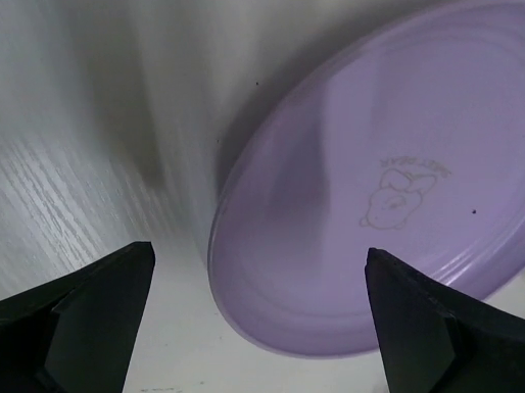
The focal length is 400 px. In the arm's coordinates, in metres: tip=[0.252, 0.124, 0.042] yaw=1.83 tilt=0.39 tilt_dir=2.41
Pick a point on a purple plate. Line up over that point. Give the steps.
Purple plate: at (439, 146)
Where the gripper would land: (237, 210)
Gap right in the picture ~ 0.099 m
Gap up in the picture ~ 0.012 m
Picture right, in the arm's axes = (cos(yaw), sin(yaw)) = (cos(1.83), sin(1.83)) = (-0.256, 0.967)
Picture up, in the arm's axes = (-sin(yaw), cos(yaw)) = (-0.967, -0.256)
Move = gap right * picture right + gap up * picture up = 0.099 * (-0.256, 0.967) + 0.012 * (-0.967, -0.256) = (-0.037, 0.093) m
New position = tip + move = (0.252, 0.124) + (-0.037, 0.093) = (0.215, 0.217) m
Length of the move = sqrt((-0.037)**2 + 0.093**2) = 0.100 m
Lined up to begin with (within 0.02 m)? 0.100 >= 0.02, so no
